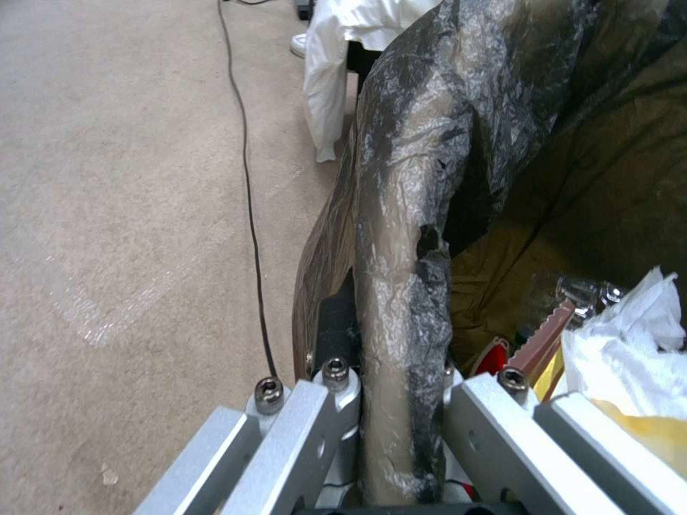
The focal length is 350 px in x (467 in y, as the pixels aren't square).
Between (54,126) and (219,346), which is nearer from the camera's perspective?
(219,346)

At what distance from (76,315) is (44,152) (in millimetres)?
399

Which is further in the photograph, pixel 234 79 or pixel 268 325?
pixel 234 79

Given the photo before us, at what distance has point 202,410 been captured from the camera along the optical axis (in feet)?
1.782

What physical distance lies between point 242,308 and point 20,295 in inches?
14.89

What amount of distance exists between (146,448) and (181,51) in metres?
0.969

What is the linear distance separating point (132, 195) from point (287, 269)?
0.375 metres

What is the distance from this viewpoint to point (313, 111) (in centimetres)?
77.5

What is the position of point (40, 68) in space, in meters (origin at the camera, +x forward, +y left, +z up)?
(0.971, 0.848, 0.410)

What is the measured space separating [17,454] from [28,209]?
15.99 inches

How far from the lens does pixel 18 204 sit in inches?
27.85

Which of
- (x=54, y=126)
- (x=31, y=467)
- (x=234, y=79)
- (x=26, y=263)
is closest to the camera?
(x=31, y=467)

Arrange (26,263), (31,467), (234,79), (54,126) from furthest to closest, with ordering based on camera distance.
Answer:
(234,79)
(54,126)
(26,263)
(31,467)

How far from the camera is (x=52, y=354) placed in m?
0.554

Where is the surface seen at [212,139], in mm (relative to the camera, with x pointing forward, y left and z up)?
(902, 335, 239)

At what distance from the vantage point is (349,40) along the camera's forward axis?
625mm

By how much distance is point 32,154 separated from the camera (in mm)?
787

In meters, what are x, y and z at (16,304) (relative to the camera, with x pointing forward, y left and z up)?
(0.592, 0.559, -0.054)

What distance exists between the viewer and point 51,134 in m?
0.834

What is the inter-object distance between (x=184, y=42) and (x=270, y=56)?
0.287m

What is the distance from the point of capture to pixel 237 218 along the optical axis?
30.19 inches

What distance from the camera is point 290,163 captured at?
888 millimetres

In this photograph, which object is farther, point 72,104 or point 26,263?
point 72,104
